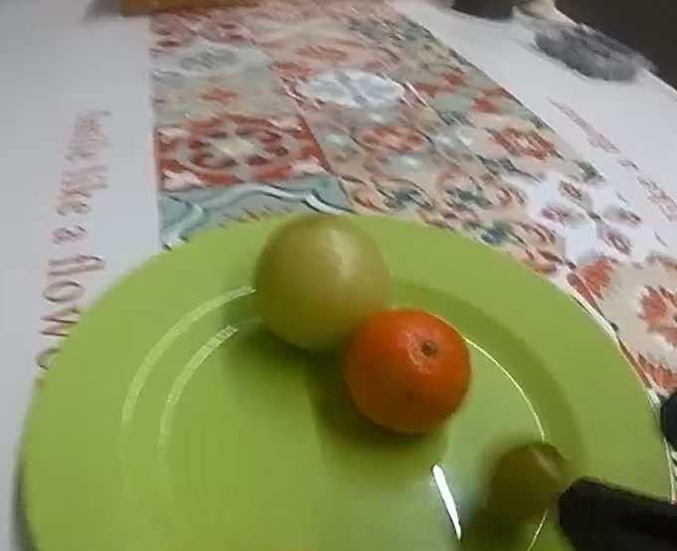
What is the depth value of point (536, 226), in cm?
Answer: 33.4 cm
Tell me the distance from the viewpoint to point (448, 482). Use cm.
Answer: 19.1 cm
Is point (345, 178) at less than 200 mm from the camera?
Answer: no
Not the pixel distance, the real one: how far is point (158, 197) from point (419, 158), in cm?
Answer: 16.1 cm
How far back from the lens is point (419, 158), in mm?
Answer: 381 mm
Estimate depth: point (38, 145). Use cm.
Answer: 38.1 cm
